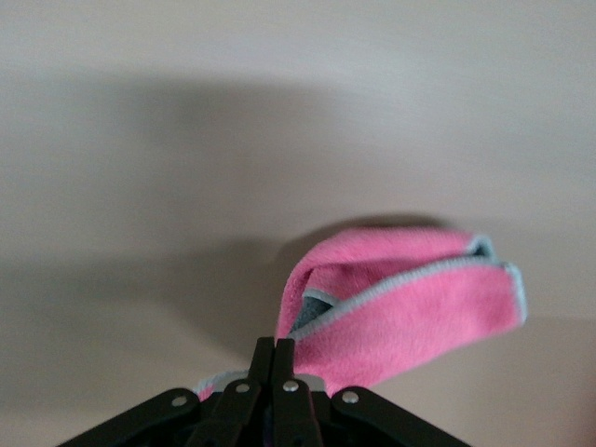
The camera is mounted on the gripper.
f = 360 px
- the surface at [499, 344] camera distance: 26.5 centimetres
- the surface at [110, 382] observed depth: 26.8 centimetres
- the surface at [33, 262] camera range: 23.5 centimetres
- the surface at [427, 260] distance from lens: 21.4 centimetres
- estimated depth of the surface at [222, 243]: 23.5 centimetres
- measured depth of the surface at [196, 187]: 22.2 centimetres
